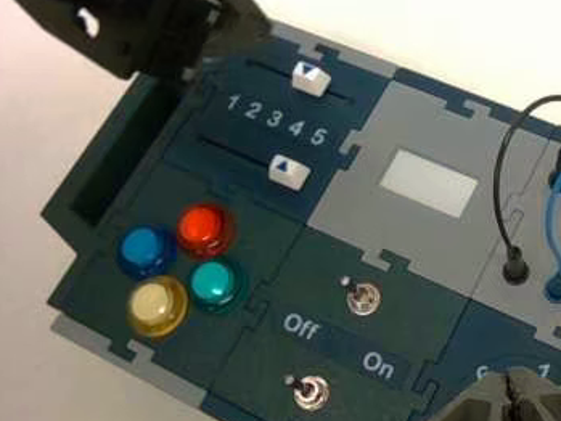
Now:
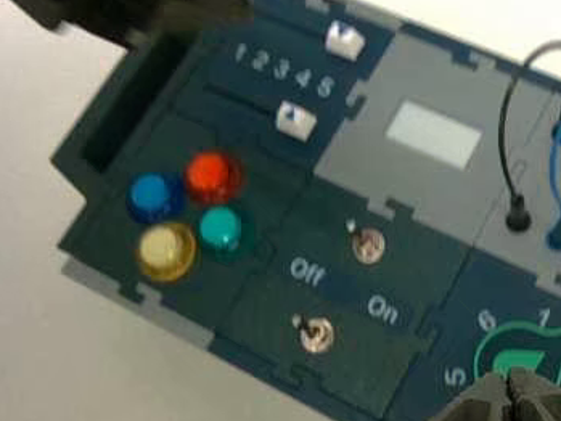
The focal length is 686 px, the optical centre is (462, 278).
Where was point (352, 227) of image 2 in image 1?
[346, 280]
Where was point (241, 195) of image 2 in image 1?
[234, 248]
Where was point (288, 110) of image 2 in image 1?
[281, 160]
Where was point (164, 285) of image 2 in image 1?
[155, 341]
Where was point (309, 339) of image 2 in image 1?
[303, 397]
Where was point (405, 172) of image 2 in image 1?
[400, 223]
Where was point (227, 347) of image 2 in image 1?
[219, 406]
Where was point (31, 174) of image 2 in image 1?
[22, 227]
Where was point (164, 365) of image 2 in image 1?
[158, 418]
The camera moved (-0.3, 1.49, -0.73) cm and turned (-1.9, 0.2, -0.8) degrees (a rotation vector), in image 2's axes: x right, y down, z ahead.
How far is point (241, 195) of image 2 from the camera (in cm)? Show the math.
Match in image 1: (234, 248)
Lens distortion: small
With the camera's turn undone = (234, 248) rotated by (1.9, -0.2, 0.8) degrees = (231, 222)
Parallax in y = 222 - 195 = 27 px
Pixels from centre = 222 - 278 = -56 px
Depth = (focal length × move down - pixels from centre × move ahead) / parallax = (686 × 1.49 - (-56) × (-0.73)) / 27 = (1022.14 - 40.88) / 27 = 981.26 / 27 = 36.3 cm
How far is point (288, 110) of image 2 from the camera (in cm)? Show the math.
Match in image 1: (281, 160)
Lens distortion: small
With the camera's turn undone = (281, 160) rotated by (1.9, -0.2, 0.8) degrees = (279, 134)
Parallax in y = 134 - 110 = 24 px
Pixels from centre = 134 - 278 = -144 px
Depth = (focal length × move down - pixels from centre × move ahead) / parallax = (686 × 1.49 - (-144) × (-0.73)) / 24 = (1022.14 - 105.12) / 24 = 917.02 / 24 = 38.2 cm
